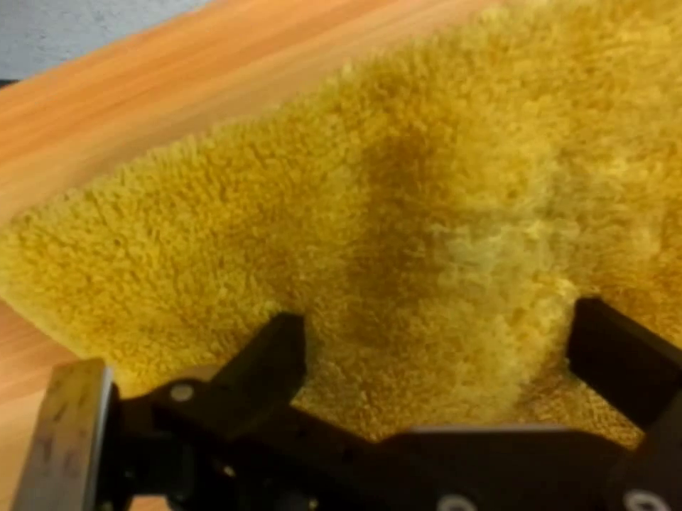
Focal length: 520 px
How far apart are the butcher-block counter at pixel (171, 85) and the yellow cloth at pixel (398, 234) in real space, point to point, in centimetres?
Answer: Best guess: 6.9 centimetres.
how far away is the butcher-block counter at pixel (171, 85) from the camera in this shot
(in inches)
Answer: The camera is 5.2 inches from the butcher-block counter at pixel (171, 85).
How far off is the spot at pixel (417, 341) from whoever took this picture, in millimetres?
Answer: 146 millimetres from the camera.
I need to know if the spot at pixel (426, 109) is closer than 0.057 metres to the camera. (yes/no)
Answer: No.
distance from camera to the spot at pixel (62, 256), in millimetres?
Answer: The spot at pixel (62, 256) sits about 136 millimetres away.
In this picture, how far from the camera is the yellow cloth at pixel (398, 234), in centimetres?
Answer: Around 13.9 centimetres.
